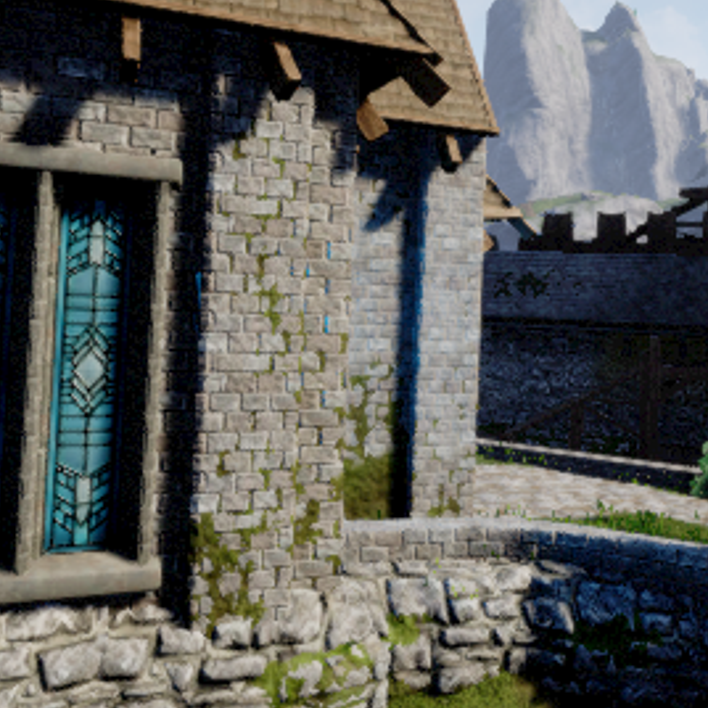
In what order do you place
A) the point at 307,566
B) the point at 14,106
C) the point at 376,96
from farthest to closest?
1. the point at 376,96
2. the point at 307,566
3. the point at 14,106

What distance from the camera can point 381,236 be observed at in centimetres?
1194

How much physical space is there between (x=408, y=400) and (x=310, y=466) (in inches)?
152

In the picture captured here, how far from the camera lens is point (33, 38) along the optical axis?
24.4 ft

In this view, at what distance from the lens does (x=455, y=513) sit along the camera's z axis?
12.5 m

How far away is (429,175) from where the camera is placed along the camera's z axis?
1189cm

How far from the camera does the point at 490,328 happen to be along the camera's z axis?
33539 millimetres

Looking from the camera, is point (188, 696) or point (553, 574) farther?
point (553, 574)

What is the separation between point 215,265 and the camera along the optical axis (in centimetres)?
795

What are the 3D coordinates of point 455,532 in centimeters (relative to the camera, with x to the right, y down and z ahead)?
(130, 217, 1079)

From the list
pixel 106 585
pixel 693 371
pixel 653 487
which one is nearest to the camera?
pixel 106 585

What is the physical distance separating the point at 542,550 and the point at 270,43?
6922 mm

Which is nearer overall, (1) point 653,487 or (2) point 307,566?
(2) point 307,566

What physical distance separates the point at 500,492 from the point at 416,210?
6.08 m

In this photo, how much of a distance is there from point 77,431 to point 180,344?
3.93ft

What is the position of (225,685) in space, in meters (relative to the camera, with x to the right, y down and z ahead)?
(-1.14, 2.98, 8.17)

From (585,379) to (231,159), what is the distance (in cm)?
2663

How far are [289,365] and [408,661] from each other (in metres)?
3.97

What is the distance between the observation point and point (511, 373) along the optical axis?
33.3 meters

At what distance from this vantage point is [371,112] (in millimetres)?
9698

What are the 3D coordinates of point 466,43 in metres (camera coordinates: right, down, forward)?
(1.76, -4.85, 12.63)

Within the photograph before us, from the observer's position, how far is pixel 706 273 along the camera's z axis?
99.2 ft

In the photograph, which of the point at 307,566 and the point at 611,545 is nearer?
the point at 307,566
